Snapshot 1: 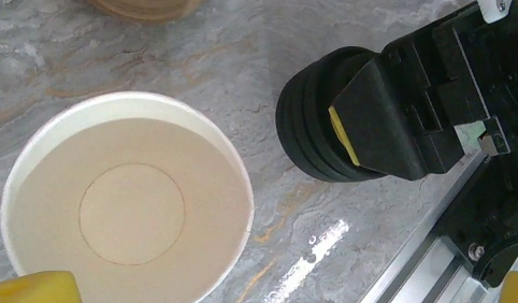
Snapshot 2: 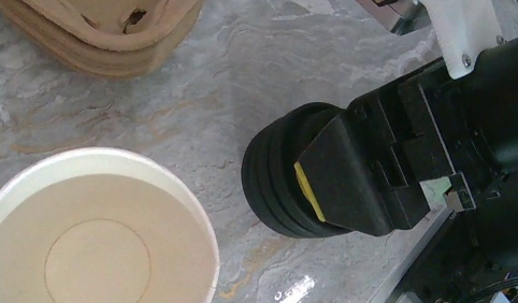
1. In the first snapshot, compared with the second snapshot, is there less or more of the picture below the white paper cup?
More
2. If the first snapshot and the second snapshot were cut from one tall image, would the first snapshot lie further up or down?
Down
